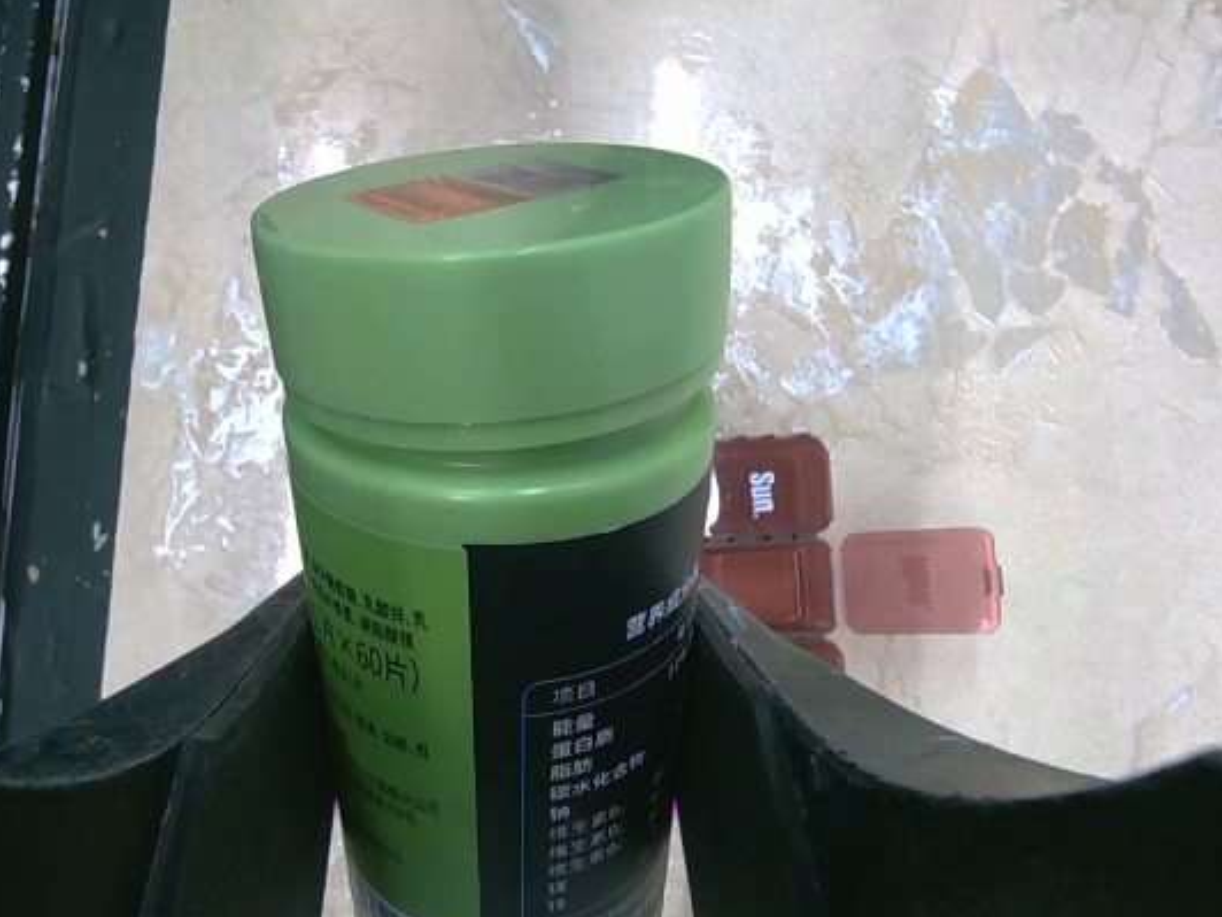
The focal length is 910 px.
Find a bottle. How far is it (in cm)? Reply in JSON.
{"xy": [501, 320], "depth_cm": 7.5}
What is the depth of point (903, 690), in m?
0.269
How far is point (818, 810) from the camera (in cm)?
7.4
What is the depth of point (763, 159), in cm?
28.6
